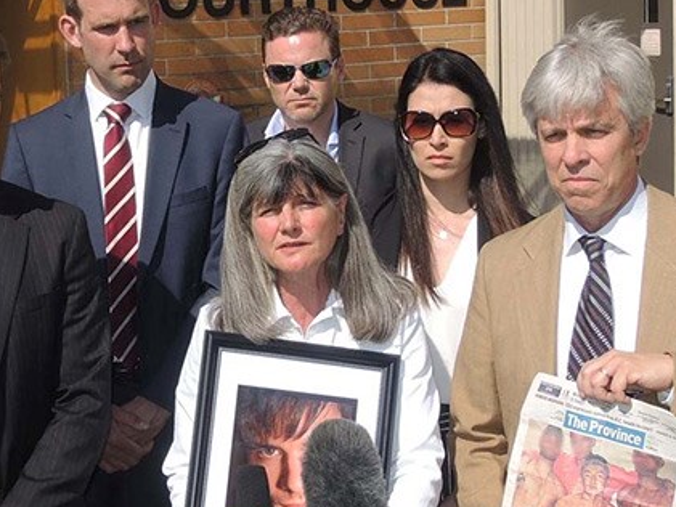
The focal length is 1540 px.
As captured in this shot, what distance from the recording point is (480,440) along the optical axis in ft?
11.7

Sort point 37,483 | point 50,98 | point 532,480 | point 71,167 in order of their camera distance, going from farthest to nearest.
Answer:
point 50,98
point 71,167
point 37,483
point 532,480

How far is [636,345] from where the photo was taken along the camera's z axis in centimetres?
333

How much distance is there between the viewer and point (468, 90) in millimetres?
4433

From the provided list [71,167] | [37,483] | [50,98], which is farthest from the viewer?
[50,98]

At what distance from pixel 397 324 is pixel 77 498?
952 millimetres

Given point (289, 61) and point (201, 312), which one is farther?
point (289, 61)

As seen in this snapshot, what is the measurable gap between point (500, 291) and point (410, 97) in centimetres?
109

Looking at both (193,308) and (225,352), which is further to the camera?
(193,308)

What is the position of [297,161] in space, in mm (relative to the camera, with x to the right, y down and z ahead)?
(-101, -232, 3870)

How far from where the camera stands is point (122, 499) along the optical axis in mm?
4610

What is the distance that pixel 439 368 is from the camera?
419cm

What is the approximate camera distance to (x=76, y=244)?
4.05 m

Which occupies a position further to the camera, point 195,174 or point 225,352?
point 195,174

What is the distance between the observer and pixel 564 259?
3.48m

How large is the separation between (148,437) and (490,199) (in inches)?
47.5

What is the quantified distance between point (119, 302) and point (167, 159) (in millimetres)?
450

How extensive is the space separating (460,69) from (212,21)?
5889mm

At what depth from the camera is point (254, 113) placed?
1031 cm

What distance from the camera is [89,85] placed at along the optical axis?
4714 mm

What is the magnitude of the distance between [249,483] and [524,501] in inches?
29.0

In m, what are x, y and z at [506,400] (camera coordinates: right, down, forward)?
(0.38, 0.33, 3.49)

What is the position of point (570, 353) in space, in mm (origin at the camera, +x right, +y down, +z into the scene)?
(512, 221, 3400)
